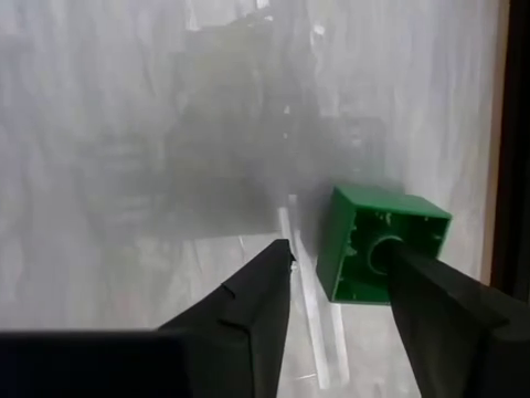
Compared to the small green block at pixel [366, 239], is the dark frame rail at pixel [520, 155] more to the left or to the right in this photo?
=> Right
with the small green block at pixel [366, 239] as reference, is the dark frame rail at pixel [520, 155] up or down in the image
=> Up
